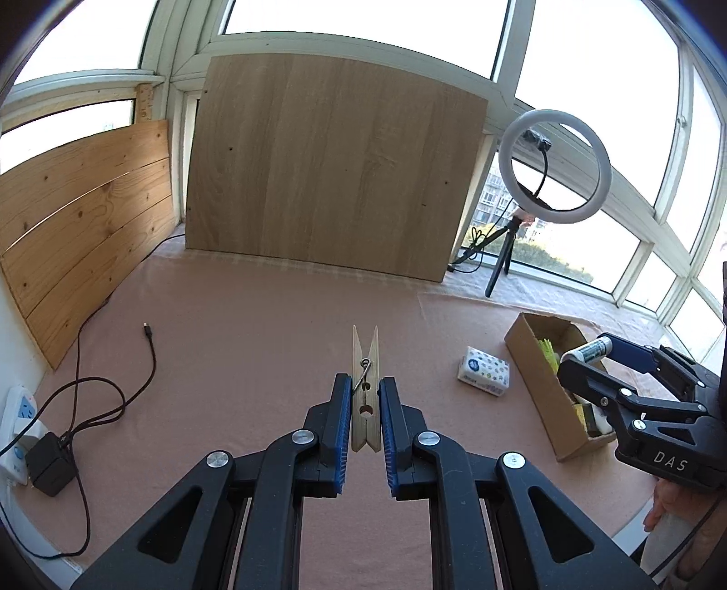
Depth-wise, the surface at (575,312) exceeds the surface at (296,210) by 17.3 centimeters.
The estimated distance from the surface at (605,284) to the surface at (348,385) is 125.0 centimeters.
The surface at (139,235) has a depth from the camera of 40.5 centimeters.
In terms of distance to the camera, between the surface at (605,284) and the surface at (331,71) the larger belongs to the surface at (605,284).
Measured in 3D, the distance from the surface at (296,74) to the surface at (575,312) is 91.7 centimeters.
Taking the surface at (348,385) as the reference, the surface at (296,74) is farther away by 25.0 centimeters.
